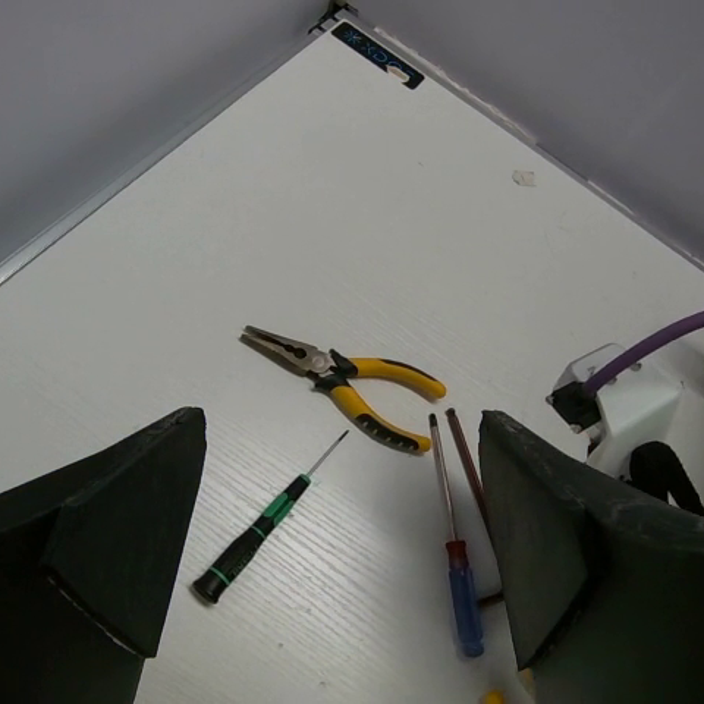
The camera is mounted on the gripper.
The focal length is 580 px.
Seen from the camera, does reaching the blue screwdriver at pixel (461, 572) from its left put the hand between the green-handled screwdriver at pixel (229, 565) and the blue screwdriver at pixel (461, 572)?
Yes
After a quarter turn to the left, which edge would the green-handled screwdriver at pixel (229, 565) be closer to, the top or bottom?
Bottom
